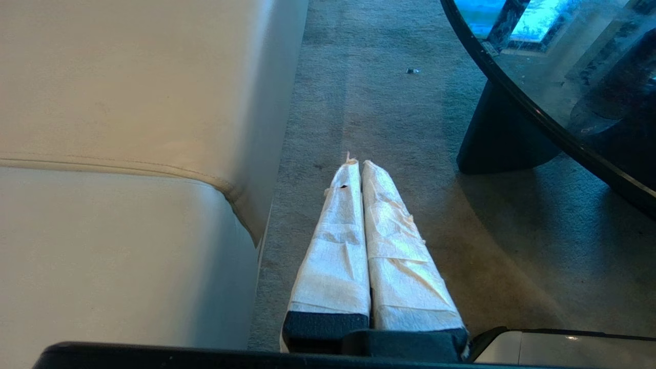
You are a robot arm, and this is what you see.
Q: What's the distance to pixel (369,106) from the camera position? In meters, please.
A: 0.920 m
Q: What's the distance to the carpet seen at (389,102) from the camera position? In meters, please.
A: 0.927 m
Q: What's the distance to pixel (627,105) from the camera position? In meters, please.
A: 0.365 m
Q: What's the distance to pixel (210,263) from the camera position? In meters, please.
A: 0.308 m
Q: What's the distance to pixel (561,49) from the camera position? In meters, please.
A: 0.407 m
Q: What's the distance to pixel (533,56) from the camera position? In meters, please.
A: 0.401 m
